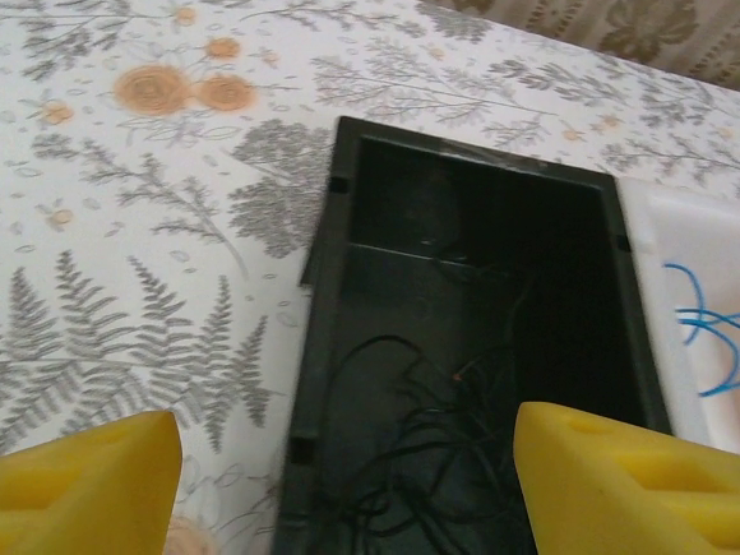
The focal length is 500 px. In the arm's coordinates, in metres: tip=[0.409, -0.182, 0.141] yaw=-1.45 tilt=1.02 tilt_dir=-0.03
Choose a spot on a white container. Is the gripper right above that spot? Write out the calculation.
White container: at (679, 226)
Spot straight below the gripper: (308, 465)
Gap right in the image ≈ 0.163 m
Gap up in the image ≈ 0.099 m
Image right, in the arm's axes = (cos(yaw), sin(yaw)) = (cos(-1.45), sin(-1.45)) = (0.121, -0.993)
Image up, in the arm's axes = (-sin(yaw), cos(yaw)) = (0.993, 0.121)
Move = gap right × image right + gap up × image up = 0.163 × (0.121, -0.993) + 0.099 × (0.993, 0.121) = (0.118, -0.150) m
Target = tip + move = (0.409, -0.182) + (0.118, -0.150) = (0.527, -0.332) m
Length of the move = √(0.118² + (-0.150)²) = 0.191 m
Lined up (within 0.02 m)? 0.191 ≥ 0.02, so no
